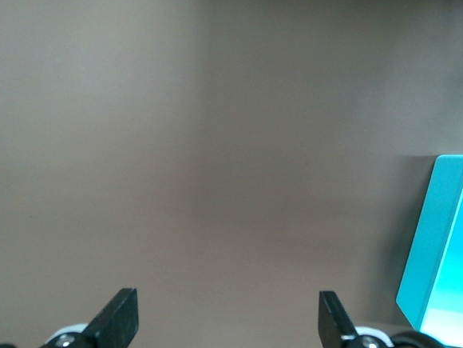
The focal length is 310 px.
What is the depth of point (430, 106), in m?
0.542
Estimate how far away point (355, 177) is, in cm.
55.9
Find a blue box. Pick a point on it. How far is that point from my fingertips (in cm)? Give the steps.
Where the fingertips would meet: pixel (230, 296), depth ≈ 16.4 cm
Blue box: pixel (450, 298), depth ≈ 60.8 cm
Forward = object depth - fingertip depth = 60.8 - 16.4 = 44.4 cm
Right of the fingertips ≈ 40.8 cm
Down from the fingertips ≈ 16.9 cm
Distance = √(forward² + right² + down²) = √(44.4² + 40.8² + 16.9²) = 62.6 cm
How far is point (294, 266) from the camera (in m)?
0.586
